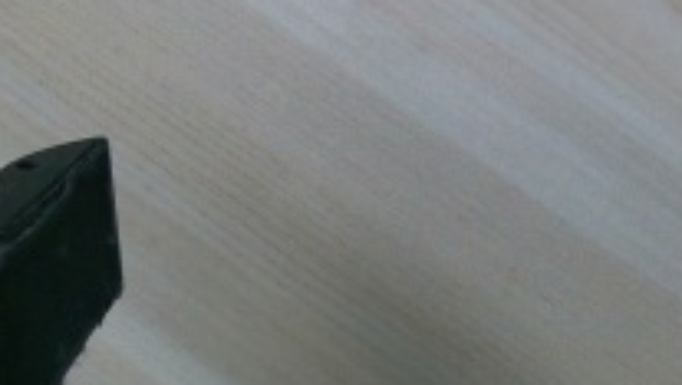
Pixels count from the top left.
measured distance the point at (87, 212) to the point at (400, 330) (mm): 91
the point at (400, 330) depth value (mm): 161
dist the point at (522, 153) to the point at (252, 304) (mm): 72
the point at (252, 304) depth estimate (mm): 162
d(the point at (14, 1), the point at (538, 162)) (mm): 133
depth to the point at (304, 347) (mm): 160
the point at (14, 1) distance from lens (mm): 174
